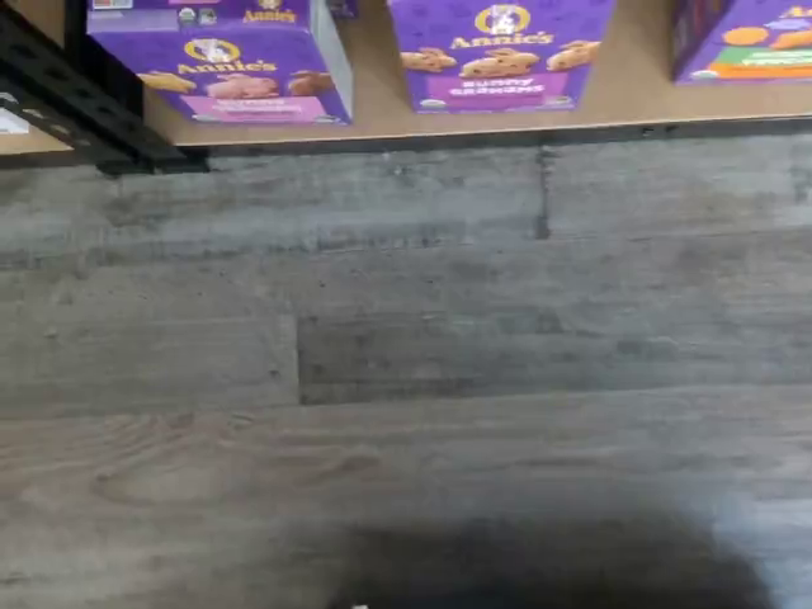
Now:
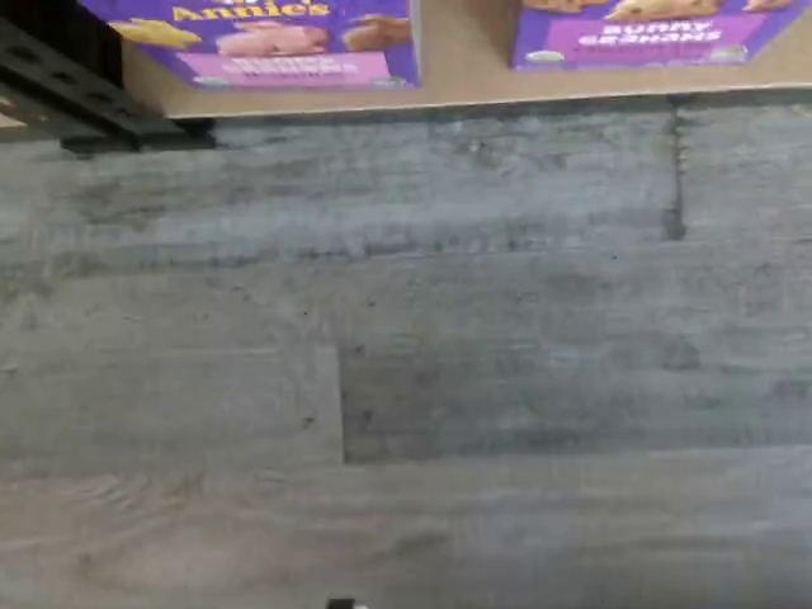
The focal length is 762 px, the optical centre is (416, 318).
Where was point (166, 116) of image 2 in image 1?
[173, 143]
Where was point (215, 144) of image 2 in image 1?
[208, 168]
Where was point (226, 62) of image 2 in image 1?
[214, 103]
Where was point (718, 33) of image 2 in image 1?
[541, 86]
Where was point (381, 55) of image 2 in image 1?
[315, 98]
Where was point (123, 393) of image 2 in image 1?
[135, 352]
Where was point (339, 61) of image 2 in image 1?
[288, 103]
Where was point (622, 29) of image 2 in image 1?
[475, 84]
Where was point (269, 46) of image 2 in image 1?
[241, 91]
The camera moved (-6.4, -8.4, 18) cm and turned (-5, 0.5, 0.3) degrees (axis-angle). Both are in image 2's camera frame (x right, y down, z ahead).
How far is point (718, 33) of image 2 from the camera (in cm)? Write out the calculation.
Match in image 1: (541, 86)
Lens distortion: small
With the camera's turn undone = (541, 86) rotated by (5, -0.5, -0.3) degrees = (537, 11)
Parallax in x = 537 - 718 = -181 px
Pixels from centre = 537 - 416 = 121 px
Depth = (focal length * move right - pixels from centre * move ahead) / parallax = (762 * (-6.4) - 121 * 18) / (-181) = (-4876.8 - 2178) / (-181) = -7054.8 / (-181) = 39.0 cm
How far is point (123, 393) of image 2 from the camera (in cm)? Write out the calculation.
Match in image 1: (135, 352)
Lens distortion: small
With the camera's turn undone = (135, 352) rotated by (5, -0.5, -0.3) degrees = (127, 287)
Parallax in y = 287 - 393 = -106 px
Pixels from centre = 287 - 318 = -31 px
Depth = (focal length * move down - pixels from centre * move ahead) / parallax = (762 * (-8.4) - (-31) * 18) / (-106) = (-6400.8 - (-558)) / (-106) = -5842.8 / (-106) = 55.1 cm
